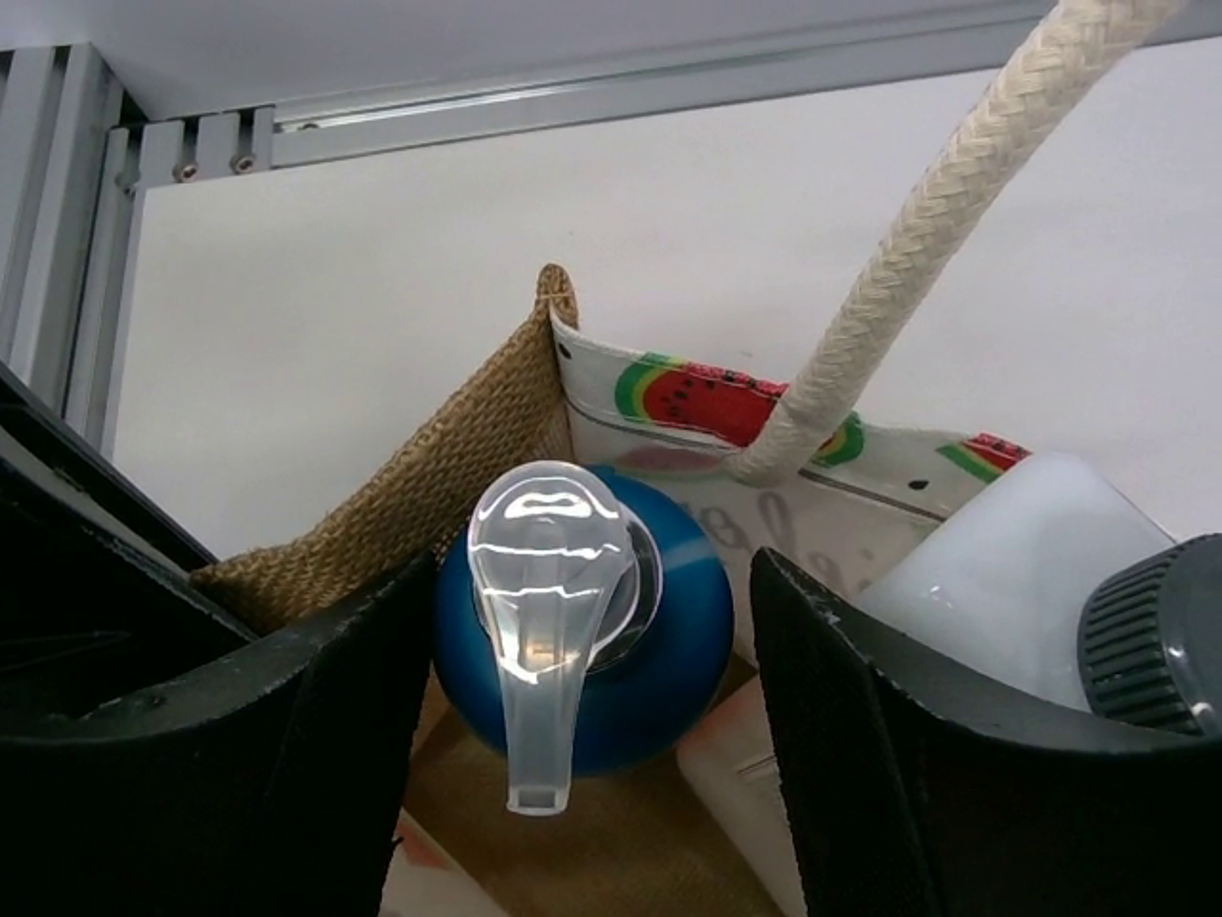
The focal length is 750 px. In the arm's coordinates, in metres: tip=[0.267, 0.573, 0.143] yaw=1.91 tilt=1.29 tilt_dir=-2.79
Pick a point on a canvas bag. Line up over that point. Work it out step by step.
Canvas bag: at (638, 849)
Where the gripper would land: (592, 566)
Offset right in the image ~ 0.012 m
Offset up in the image ~ -0.057 m
Image right, in the arm's axes = (cos(yaw), sin(yaw)) = (cos(1.91), sin(1.91)) = (-0.333, 0.943)
Image up, in the arm's axes = (-sin(yaw), cos(yaw)) = (-0.943, -0.333)
Move = offset right * image right + offset up * image up = 0.012 * (-0.333, 0.943) + (-0.057) * (-0.943, -0.333) = (0.050, 0.030) m
Target = tip + move = (0.267, 0.573) + (0.050, 0.030) = (0.317, 0.603) m
Distance to move = sqrt(0.050**2 + 0.030**2) = 0.058 m
Lined up already (within 0.02 m)? 0.058 >= 0.02, so no
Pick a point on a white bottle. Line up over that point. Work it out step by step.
White bottle: at (728, 763)
Where the gripper would land: (592, 566)
Offset right in the image ~ 0.041 m
Offset up in the image ~ -0.031 m
Image right, in the arm's axes = (cos(yaw), sin(yaw)) = (cos(1.91), sin(1.91)) = (-0.333, 0.943)
Image up, in the arm's axes = (-sin(yaw), cos(yaw)) = (-0.943, -0.333)
Move = offset right * image right + offset up * image up = 0.041 * (-0.333, 0.943) + (-0.031) * (-0.943, -0.333) = (0.016, 0.049) m
Target = tip + move = (0.267, 0.573) + (0.016, 0.049) = (0.283, 0.622) m
Distance to move = sqrt(0.016**2 + 0.049**2) = 0.052 m
Lined up already (within 0.02 m)? 0.052 >= 0.02, so no
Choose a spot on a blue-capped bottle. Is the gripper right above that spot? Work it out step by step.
Blue-capped bottle: at (587, 610)
Where the gripper would land: (592, 566)
Offset right in the image ~ 0.001 m
Offset up in the image ~ -0.018 m
Image right, in the arm's axes = (cos(yaw), sin(yaw)) = (cos(1.91), sin(1.91)) = (-0.333, 0.943)
Image up, in the arm's axes = (-sin(yaw), cos(yaw)) = (-0.943, -0.333)
Move = offset right * image right + offset up * image up = 0.001 * (-0.333, 0.943) + (-0.018) * (-0.943, -0.333) = (0.017, 0.007) m
Target = tip + move = (0.267, 0.573) + (0.017, 0.007) = (0.284, 0.580) m
Distance to move = sqrt(0.017**2 + 0.007**2) = 0.018 m
Lined up (within 0.02 m)? 0.018 < 0.02, so yes
